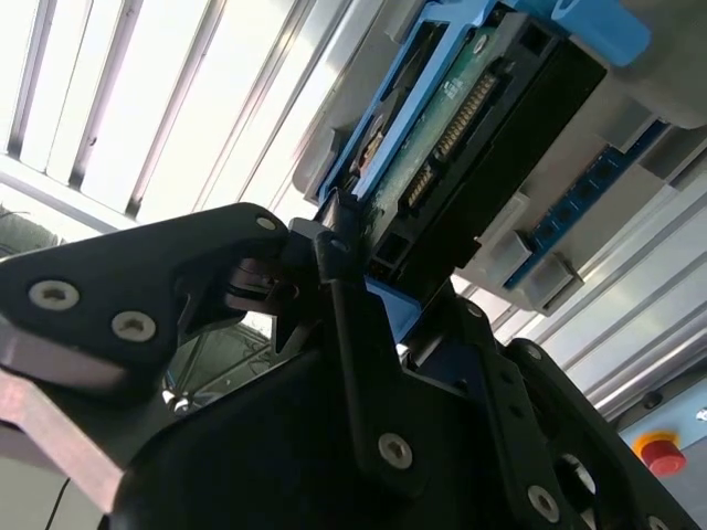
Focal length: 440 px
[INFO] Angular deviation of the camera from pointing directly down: 32 deg
